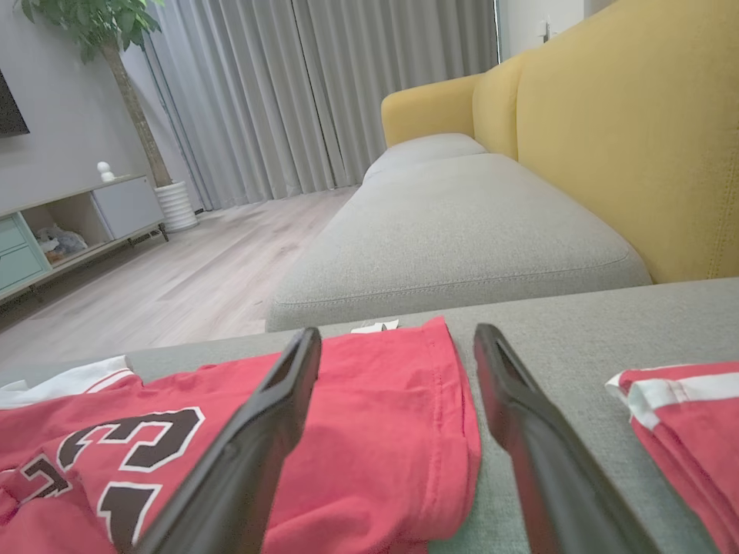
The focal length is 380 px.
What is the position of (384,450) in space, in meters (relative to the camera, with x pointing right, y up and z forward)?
(0.007, -0.080, 0.169)

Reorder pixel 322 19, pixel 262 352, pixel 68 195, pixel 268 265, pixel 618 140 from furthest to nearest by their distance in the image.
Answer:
pixel 322 19
pixel 68 195
pixel 268 265
pixel 618 140
pixel 262 352

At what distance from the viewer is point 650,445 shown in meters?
0.14

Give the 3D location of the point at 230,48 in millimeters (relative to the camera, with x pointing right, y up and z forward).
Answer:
(-1168, 1928, 3382)

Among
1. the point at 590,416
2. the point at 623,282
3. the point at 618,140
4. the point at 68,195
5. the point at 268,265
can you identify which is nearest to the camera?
the point at 590,416

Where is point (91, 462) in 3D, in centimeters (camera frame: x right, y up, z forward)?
(-13.6, -9.1, 18.2)

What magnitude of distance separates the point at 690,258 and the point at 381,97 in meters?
3.29

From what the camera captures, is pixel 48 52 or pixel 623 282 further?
pixel 48 52

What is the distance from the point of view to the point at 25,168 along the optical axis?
92.37 inches

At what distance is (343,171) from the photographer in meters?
3.63

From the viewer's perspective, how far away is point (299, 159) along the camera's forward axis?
11.943 feet

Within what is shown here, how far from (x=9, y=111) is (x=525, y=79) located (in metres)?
2.72

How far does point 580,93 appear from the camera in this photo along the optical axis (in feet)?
2.45

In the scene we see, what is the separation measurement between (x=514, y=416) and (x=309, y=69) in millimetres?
3776

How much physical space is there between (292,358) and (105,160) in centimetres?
354.0

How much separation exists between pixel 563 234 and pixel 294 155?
11.206 ft

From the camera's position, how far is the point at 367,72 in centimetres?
330.7

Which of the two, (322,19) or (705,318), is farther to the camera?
(322,19)

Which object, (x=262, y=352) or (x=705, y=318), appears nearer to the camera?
(x=705, y=318)

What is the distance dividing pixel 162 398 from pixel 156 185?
3370mm

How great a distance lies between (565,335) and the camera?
0.27 metres

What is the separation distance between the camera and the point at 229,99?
3.54 meters

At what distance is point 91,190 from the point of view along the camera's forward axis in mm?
2348
